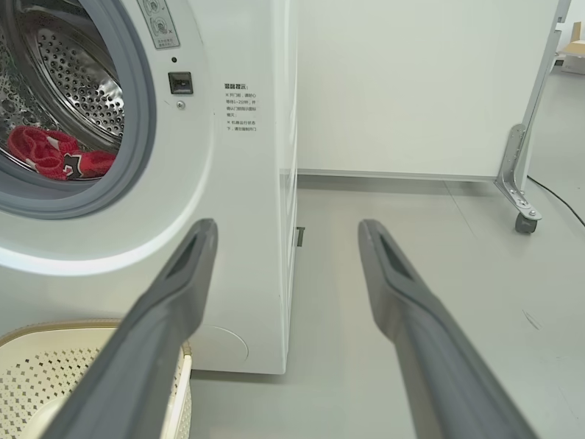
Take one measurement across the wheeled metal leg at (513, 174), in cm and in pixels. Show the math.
Actual span ≈ 23.3 cm
Endpoints: (508, 141), (523, 233)
Span in the image = √((523 - 508)² + (233 - 141)²) = 93 px
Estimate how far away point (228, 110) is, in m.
0.316
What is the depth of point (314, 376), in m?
0.537
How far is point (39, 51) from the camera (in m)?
0.636
